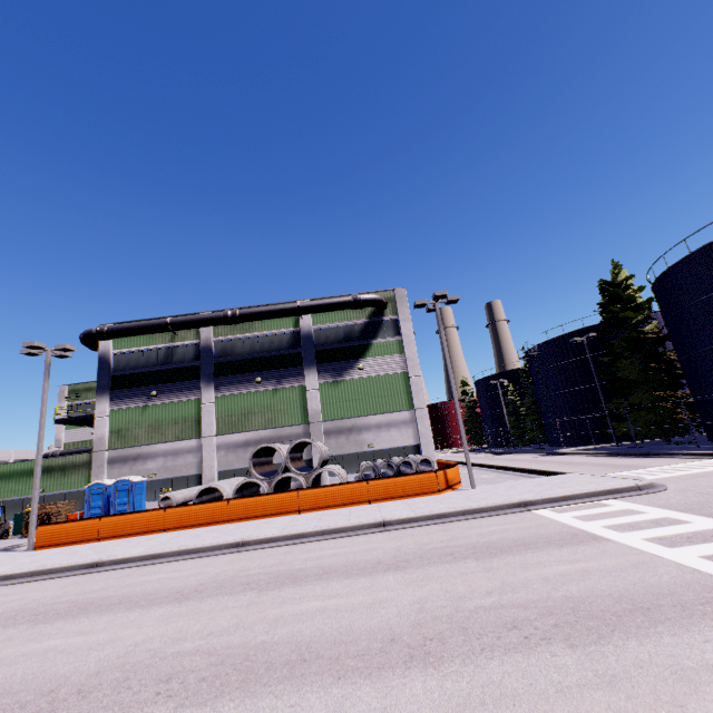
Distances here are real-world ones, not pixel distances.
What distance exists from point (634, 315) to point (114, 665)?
38359mm

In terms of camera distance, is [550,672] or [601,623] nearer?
[550,672]

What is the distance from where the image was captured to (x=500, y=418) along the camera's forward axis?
59.8 m

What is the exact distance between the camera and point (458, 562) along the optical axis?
26.9 feet

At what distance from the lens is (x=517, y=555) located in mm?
8125

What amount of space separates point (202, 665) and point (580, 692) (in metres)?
5.02

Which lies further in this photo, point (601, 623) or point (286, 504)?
point (286, 504)

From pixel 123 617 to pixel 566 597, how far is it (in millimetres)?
8742

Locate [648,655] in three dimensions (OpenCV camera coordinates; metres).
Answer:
(3.44, 3.52, 4.20)

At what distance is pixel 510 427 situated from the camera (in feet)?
179

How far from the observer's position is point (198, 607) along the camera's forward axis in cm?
757

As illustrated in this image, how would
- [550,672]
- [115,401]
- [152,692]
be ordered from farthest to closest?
[115,401], [152,692], [550,672]

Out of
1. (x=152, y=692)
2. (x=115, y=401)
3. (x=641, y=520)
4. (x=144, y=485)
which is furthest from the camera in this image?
(x=115, y=401)

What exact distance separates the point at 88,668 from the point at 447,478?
1537cm

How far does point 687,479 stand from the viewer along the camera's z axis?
1395 cm

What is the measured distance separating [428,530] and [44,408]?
1966cm

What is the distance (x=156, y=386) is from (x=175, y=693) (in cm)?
2658

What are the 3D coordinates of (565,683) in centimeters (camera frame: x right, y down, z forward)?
(230, 360, 393)

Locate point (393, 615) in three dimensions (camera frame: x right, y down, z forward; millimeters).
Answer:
(633, 4393, 6047)

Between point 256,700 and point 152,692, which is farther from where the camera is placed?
point 152,692

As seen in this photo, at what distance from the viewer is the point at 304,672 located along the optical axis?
478cm

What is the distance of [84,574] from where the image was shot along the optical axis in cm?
1184

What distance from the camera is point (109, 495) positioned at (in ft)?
79.5
